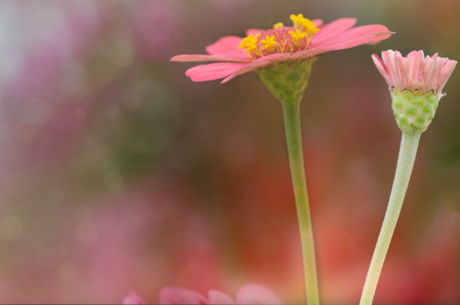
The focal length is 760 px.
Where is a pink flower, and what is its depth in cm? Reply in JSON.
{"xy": [279, 46], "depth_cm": 19.1}
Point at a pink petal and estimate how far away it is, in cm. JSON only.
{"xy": [207, 58], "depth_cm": 17.7}
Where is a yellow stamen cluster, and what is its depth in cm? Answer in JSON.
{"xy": [280, 38], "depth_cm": 19.2}
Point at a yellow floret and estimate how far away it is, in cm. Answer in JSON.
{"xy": [304, 24], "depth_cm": 19.6}
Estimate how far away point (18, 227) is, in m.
0.255
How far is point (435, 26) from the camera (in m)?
0.260
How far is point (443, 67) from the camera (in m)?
0.169
